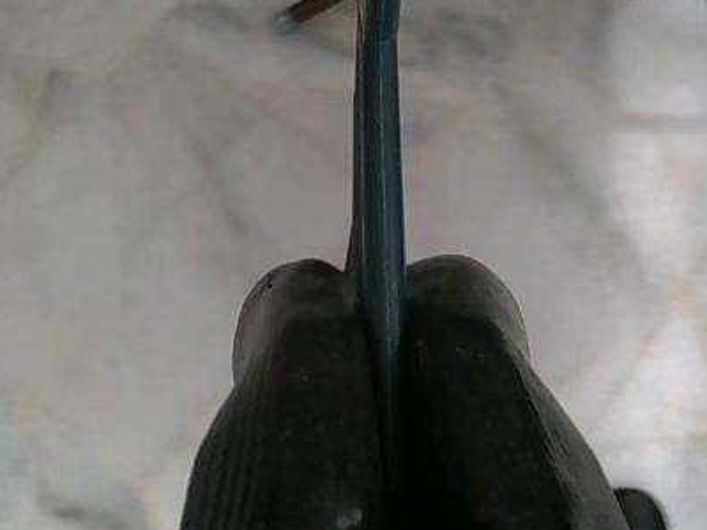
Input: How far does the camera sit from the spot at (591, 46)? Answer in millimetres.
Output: 833mm.
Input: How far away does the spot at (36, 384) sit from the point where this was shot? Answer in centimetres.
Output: Roughly 67.4cm from the viewpoint.
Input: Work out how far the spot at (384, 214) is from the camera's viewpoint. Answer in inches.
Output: 3.1in, roughly.
